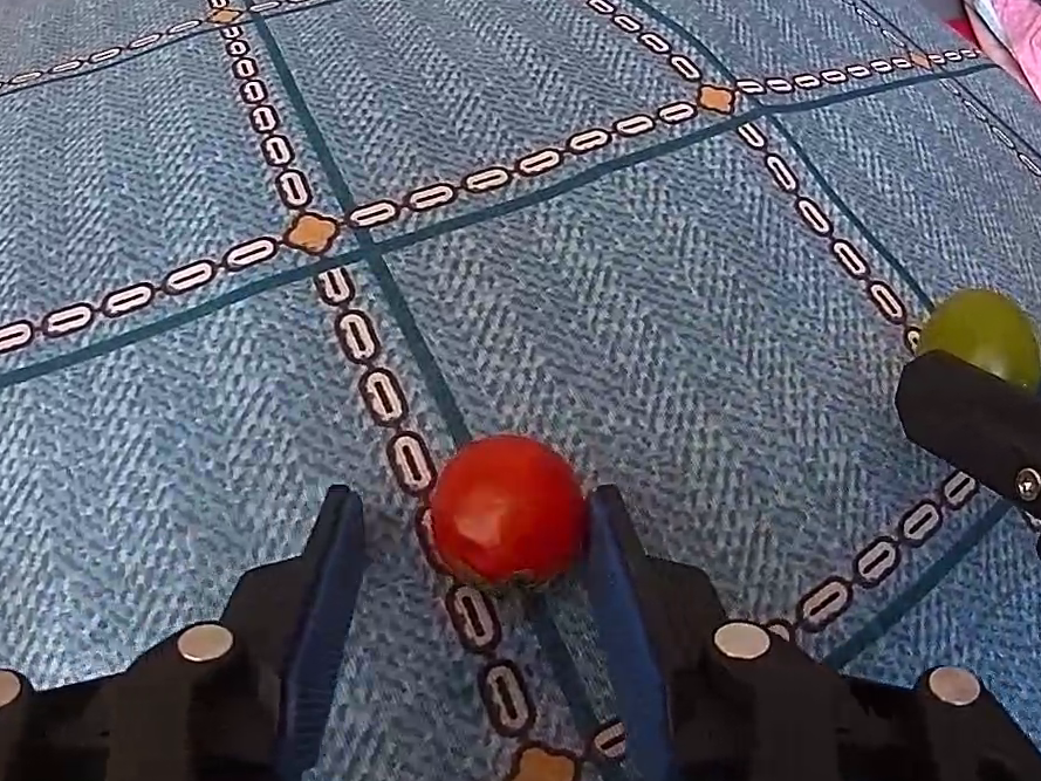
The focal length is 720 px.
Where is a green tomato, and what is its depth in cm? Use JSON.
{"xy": [979, 328], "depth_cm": 11.2}
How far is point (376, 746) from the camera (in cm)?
10.4
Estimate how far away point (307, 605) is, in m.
0.087
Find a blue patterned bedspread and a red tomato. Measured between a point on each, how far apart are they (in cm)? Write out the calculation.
Blue patterned bedspread: at (9, 328), depth ≈ 14.7 cm
Red tomato: at (505, 502), depth ≈ 11.2 cm
Difference in the image plane ≈ 11.8 cm
Depth difference = 14.7 − 11.2 = 3.5 cm
Straight-line distance = √(difference in the image plane² + depth difference²) = √(11.8² + 3.5²) = 12.3 cm
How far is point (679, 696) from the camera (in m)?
0.070
